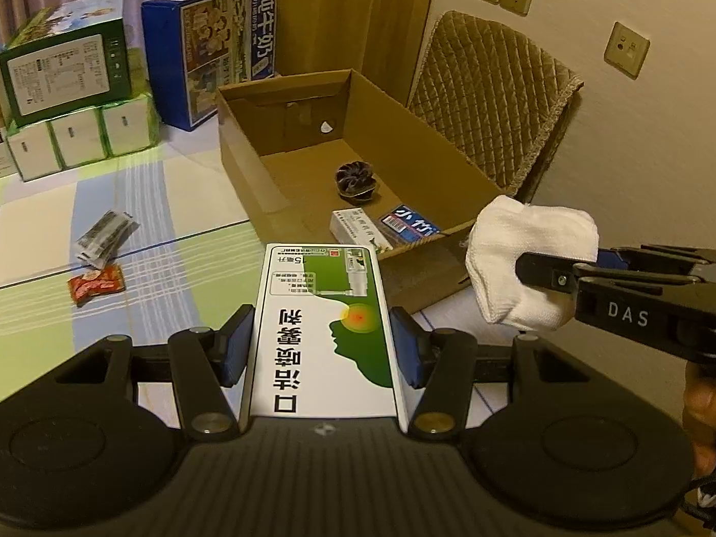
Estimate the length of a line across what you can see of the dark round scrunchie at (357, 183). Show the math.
Physical size ~ 5.2 cm
Edges: (337, 188), (374, 179)
Size in the image = sqrt((374 - 337)**2 + (188 - 179)**2) = 38 px
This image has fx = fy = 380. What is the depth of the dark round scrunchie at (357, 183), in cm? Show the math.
Distance = focal length * physical size / size in the image = 380 * 5.2 / 38 = 52.0 cm
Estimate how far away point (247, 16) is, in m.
0.619
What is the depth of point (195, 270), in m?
0.419
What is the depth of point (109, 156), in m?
0.546
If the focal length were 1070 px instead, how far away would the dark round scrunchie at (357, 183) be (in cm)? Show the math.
Distance = focal length * physical size / size in the image = 1070 * 5.2 / 38 = 146.4 cm
